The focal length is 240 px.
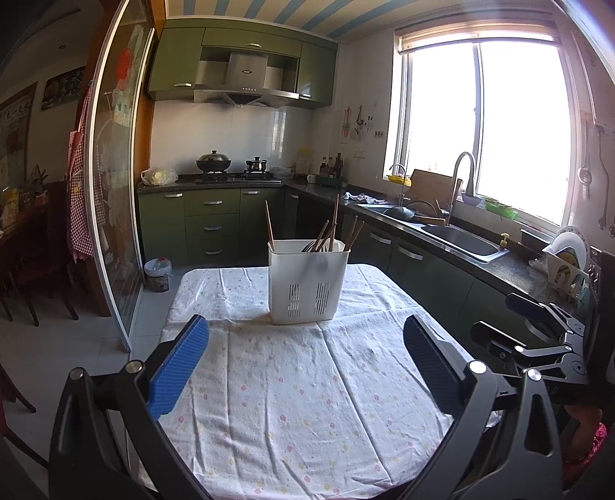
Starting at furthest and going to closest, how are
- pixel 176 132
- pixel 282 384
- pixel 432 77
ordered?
pixel 176 132, pixel 432 77, pixel 282 384

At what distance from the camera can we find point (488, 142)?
101.0cm

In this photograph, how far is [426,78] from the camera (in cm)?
126.4

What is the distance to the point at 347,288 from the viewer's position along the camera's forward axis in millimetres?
619

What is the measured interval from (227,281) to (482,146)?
5.128 ft

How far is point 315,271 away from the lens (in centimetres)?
42.4

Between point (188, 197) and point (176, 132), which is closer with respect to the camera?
point (188, 197)

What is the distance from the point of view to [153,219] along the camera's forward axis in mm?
1627

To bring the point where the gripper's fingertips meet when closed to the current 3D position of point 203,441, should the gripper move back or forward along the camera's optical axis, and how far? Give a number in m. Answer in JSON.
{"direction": "forward", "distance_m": 0.076}

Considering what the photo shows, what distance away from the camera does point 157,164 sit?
190.1cm

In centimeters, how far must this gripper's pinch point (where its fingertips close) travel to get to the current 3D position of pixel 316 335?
32.9

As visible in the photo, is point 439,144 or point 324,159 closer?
point 439,144

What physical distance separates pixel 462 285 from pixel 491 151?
98.4 centimetres

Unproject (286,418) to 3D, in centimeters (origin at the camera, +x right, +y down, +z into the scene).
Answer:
(-2.6, 22.7, 26.6)

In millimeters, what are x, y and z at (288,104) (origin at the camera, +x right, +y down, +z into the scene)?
(-177, -1572, 2168)

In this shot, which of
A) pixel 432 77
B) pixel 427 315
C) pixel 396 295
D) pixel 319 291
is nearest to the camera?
pixel 319 291

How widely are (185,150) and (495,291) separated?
100.74 inches

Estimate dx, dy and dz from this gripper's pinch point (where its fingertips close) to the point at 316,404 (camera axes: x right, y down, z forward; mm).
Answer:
(17, 186, 162)

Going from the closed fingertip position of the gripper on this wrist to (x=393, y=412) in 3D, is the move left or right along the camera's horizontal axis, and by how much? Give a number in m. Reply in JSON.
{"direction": "right", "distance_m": 0.132}

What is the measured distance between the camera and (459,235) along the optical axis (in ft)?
3.499

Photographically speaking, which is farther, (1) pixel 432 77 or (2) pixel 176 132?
(2) pixel 176 132

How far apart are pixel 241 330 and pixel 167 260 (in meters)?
1.668

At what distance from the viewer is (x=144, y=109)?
1437 millimetres

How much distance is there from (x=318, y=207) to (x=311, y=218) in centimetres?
11.9

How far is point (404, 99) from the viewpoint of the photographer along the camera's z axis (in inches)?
58.86

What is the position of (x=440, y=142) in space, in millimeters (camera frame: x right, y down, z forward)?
(942, -766, 1331)

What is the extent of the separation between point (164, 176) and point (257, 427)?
76.48 inches
